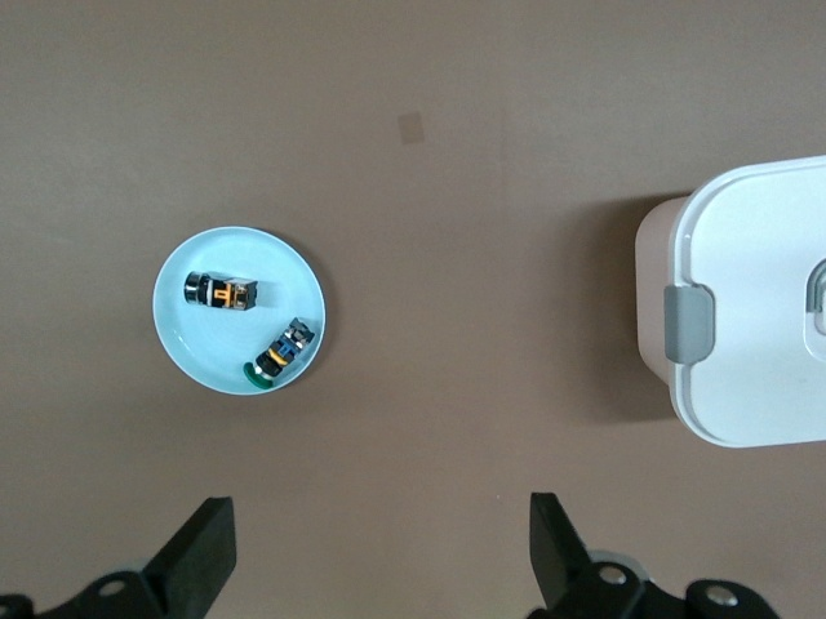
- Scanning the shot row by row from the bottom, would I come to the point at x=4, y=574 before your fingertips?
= yes
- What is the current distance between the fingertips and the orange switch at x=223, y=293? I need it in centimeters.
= 40.8
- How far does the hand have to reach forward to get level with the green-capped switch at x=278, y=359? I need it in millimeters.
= 363
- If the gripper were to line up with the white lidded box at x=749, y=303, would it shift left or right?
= right
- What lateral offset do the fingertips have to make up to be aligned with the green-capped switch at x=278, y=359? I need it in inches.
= left: 5.4
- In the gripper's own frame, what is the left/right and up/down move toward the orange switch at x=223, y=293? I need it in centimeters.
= left: 19.0; up: 5.4
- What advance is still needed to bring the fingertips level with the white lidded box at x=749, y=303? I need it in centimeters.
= 24.2
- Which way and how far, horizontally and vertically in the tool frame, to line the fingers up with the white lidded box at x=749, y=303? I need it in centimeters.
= right: 27.8; up: 5.1
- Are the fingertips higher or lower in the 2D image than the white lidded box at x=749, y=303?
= lower
